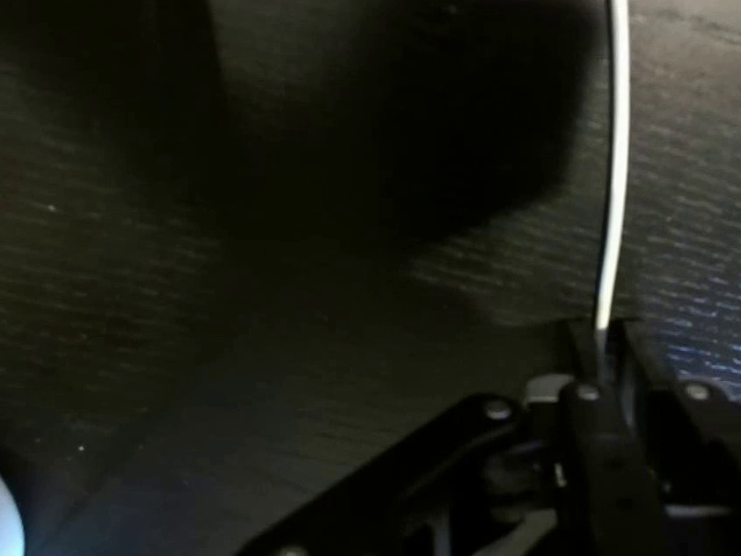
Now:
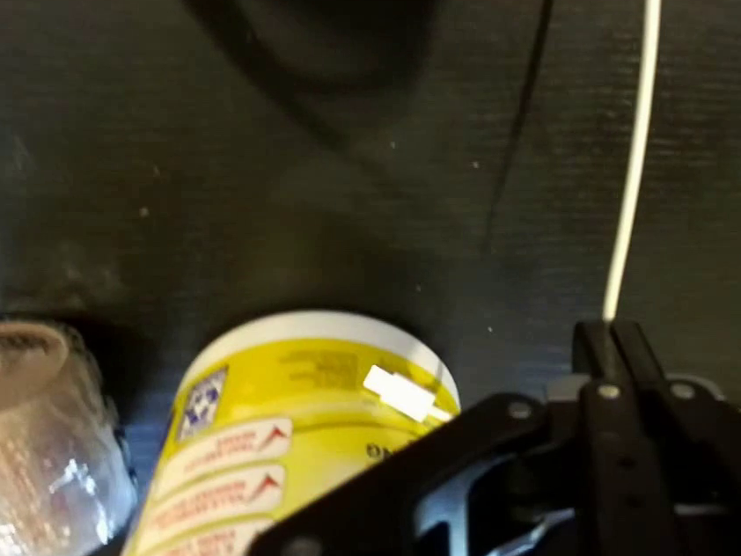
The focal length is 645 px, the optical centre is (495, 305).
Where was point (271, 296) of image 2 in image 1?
out of view
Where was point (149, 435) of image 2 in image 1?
out of view
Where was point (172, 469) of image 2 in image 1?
out of view
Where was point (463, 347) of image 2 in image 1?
[43, 465]
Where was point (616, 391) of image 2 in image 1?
on the gripper
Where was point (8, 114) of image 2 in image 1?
out of view
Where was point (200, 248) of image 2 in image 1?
out of view
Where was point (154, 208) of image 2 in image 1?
out of view
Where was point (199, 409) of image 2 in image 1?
out of view
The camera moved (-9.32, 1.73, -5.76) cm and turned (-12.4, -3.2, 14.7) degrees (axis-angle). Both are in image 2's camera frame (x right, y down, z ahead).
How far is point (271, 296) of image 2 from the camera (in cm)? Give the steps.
Same point in image 1: out of view, so can't triangulate
Estimated depth ≈ 22.6 cm
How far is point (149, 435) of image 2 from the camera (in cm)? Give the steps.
Same point in image 1: out of view, so can't triangulate
Estimated depth ≈ 25.8 cm
